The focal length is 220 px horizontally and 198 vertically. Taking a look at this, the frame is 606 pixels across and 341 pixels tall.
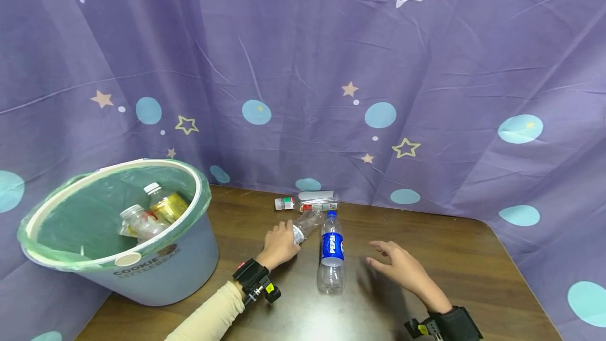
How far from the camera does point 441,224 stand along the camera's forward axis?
0.714 m

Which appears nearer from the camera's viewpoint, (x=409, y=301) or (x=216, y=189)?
(x=409, y=301)

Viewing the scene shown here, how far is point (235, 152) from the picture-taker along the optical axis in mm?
674

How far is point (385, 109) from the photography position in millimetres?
525

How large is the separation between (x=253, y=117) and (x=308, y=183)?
296mm

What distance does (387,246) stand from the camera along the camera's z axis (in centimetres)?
48.8

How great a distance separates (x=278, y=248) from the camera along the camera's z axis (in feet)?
1.597

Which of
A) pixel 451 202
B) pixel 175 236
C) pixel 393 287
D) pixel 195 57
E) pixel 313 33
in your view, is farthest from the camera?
pixel 451 202

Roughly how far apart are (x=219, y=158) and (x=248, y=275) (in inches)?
16.73

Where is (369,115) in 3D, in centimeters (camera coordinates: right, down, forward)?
(17.3, -14.8, 53.9)

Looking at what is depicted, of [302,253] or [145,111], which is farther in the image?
[302,253]

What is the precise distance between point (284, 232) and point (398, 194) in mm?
382

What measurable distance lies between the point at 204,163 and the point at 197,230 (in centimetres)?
37.4

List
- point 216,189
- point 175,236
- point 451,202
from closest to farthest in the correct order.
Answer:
point 175,236
point 451,202
point 216,189

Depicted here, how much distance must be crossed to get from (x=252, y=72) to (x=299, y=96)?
0.375 feet

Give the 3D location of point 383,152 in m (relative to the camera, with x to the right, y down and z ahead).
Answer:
(0.232, -0.055, 0.605)

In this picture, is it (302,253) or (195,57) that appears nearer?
(195,57)

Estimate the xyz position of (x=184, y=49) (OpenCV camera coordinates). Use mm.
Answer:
(-245, -289, 477)

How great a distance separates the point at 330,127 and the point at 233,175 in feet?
1.286

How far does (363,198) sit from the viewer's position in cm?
75.7

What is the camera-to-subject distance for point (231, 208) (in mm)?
727

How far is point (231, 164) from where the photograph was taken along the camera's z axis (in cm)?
72.5

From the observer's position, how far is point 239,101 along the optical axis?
0.534 m
